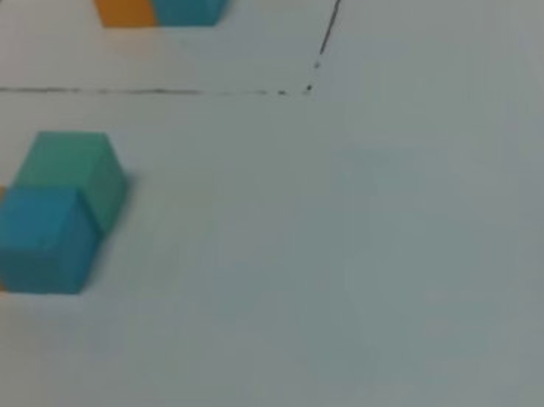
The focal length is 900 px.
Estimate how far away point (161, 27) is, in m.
0.578
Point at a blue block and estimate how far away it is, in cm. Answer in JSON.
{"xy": [40, 241], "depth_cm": 42.6}
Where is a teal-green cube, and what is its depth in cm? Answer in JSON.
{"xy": [72, 159], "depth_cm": 45.8}
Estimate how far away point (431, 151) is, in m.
0.481
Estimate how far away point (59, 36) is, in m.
0.588
